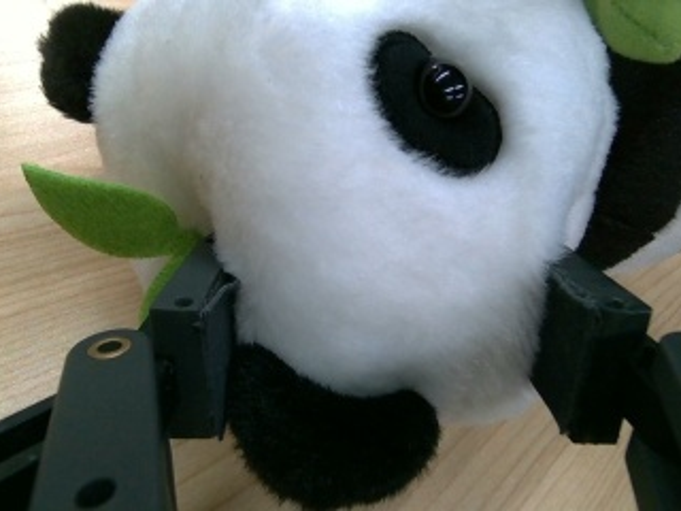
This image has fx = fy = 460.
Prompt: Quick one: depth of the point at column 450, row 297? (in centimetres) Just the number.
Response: 9.1

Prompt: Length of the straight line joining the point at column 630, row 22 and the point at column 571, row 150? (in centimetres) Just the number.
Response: 3.0

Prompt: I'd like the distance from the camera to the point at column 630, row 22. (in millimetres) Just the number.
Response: 95

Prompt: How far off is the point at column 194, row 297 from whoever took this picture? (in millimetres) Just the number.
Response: 73

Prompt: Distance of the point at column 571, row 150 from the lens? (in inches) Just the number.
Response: 3.6

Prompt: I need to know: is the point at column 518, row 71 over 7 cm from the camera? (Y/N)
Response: Y

